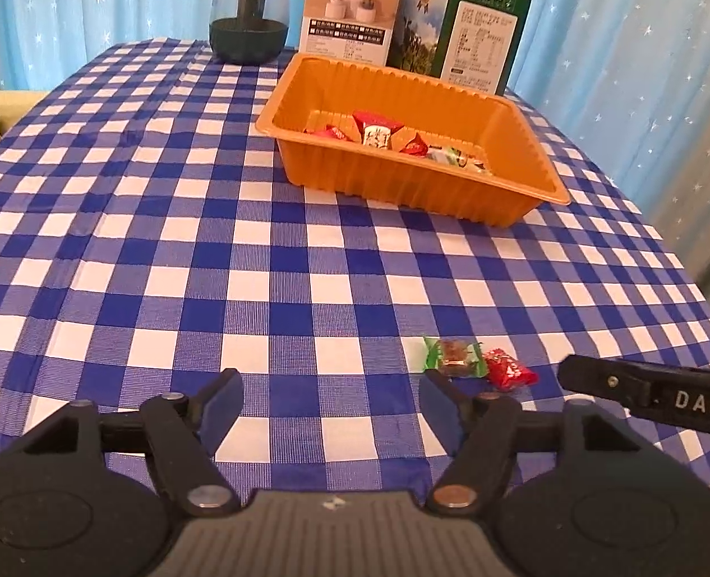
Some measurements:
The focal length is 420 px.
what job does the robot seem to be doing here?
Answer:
Sorting wrapped candies into a bin, probably
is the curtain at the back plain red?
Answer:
No, the curtain is light blue with small white stars.
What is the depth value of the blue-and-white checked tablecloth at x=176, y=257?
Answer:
0.278 meters
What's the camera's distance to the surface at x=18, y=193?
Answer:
0.282 meters
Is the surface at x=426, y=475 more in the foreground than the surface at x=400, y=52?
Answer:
Yes
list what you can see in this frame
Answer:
A checked tablecloth, an orange bin with wrapped candies, two loose candies, some boxes, a dark green pot-like object, a light blue curtain and the black gripper.
